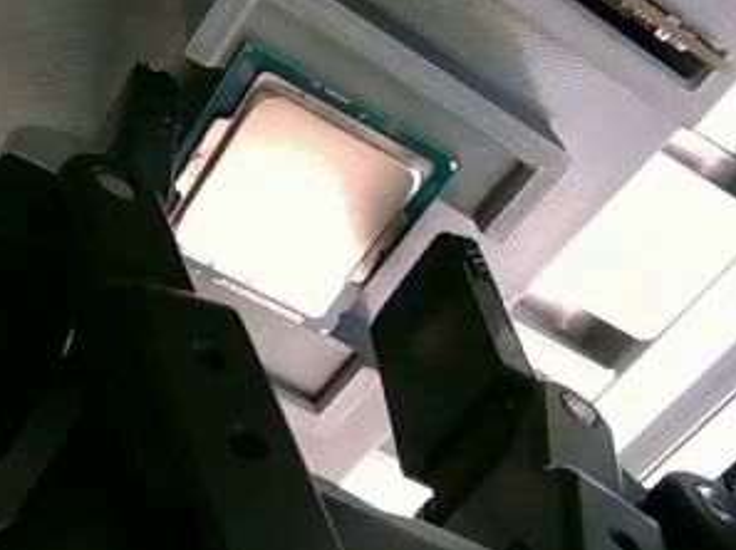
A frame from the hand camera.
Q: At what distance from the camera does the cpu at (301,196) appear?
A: 14.7 cm
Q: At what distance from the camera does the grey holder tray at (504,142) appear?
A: 14.9 cm
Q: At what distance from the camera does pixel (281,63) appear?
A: 13.8 cm
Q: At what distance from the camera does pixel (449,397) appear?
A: 13.4 cm
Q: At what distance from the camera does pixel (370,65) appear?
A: 14.0 cm
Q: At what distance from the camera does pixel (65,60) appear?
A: 14.4 cm
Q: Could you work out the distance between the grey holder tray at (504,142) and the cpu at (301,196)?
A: 3.1 cm
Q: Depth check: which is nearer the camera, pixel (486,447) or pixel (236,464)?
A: pixel (236,464)
